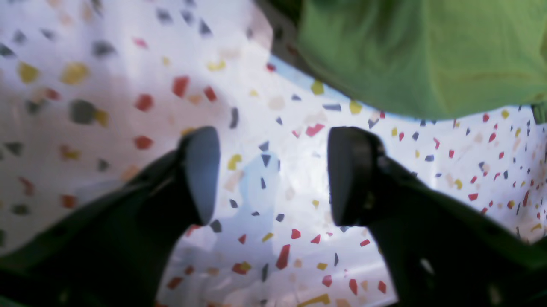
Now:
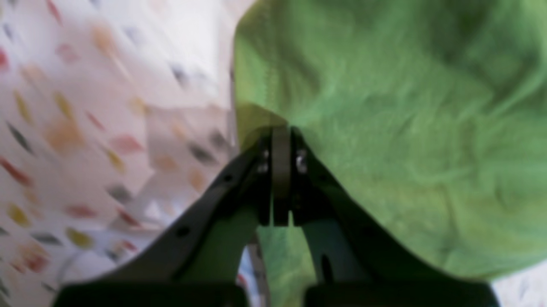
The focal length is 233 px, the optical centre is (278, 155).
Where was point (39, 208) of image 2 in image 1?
out of view
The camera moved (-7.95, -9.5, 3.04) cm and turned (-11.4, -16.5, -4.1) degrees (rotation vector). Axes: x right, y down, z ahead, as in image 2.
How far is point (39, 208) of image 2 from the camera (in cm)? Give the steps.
In image 1: out of view, so can't triangulate
Estimated depth ≈ 12.4 cm
